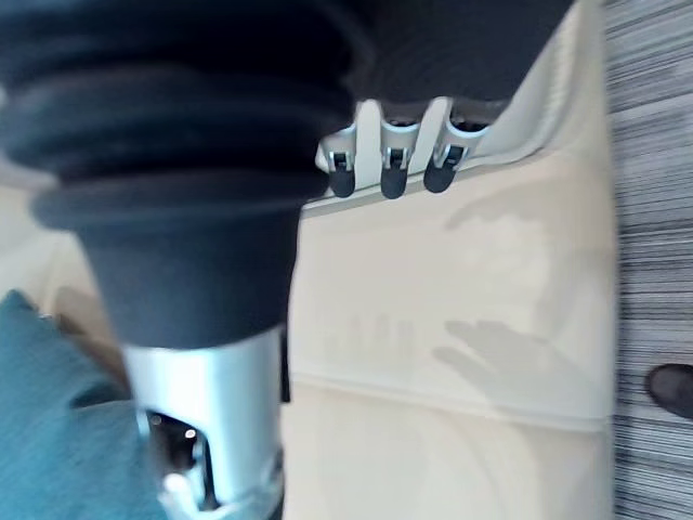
distance between the spot at pixel (227,290) and the spot at pixel (118,308) (millimeters): 21
the spot at pixel (468,28) distance from the spot at pixel (211,495) (millimeters): 102
the spot at pixel (260,430) / the spot at pixel (172,338) distance (millimeters): 26
